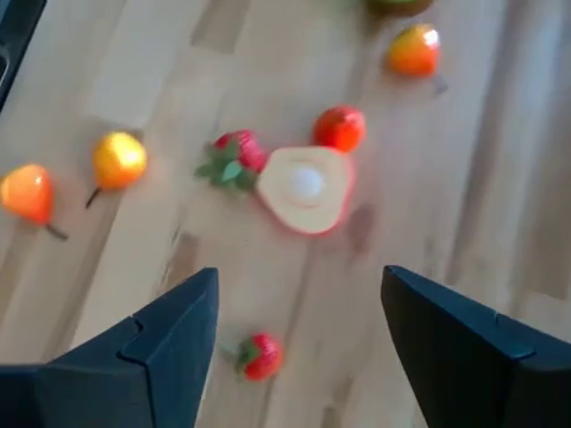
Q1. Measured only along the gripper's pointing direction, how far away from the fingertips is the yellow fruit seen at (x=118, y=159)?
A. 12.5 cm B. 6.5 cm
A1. A

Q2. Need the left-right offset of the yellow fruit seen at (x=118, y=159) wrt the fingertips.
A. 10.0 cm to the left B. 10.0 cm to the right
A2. A

